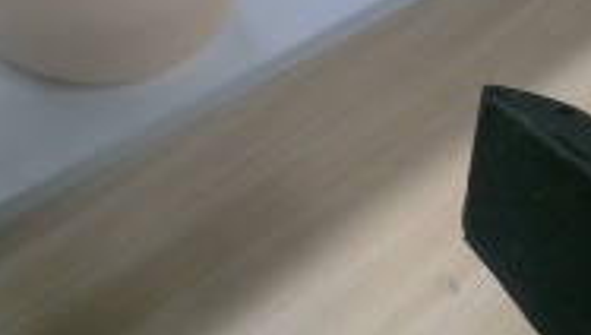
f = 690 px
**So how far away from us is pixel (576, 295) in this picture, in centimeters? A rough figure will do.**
~9 centimeters.

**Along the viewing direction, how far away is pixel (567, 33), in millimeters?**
~277 millimeters.

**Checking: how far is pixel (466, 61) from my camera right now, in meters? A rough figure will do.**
~0.25 meters.

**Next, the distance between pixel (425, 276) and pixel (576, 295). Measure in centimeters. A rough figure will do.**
~11 centimeters.

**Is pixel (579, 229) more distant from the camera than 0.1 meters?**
No.

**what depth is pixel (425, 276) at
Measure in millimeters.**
~198 millimeters.

